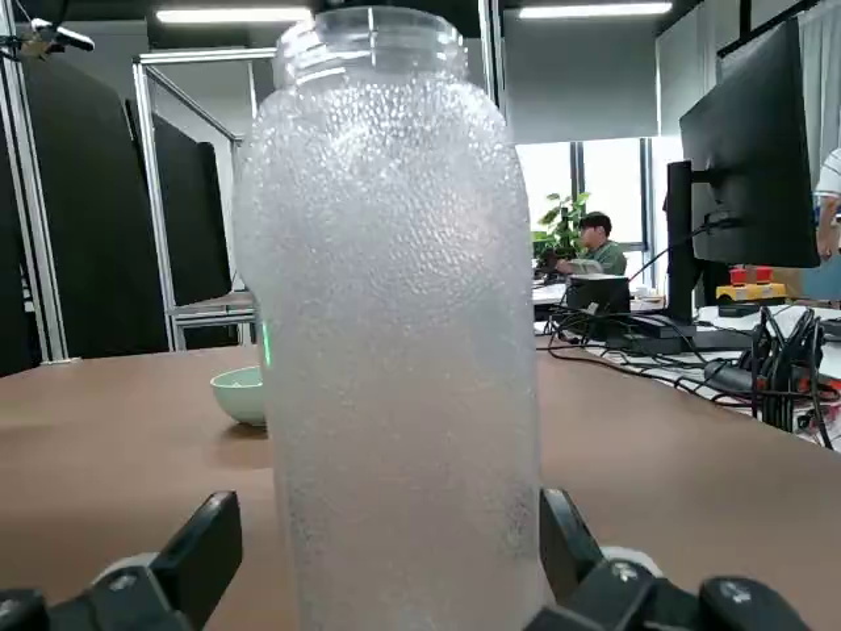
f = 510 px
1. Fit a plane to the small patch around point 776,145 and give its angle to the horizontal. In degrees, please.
87 deg
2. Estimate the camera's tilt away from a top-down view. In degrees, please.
84 deg
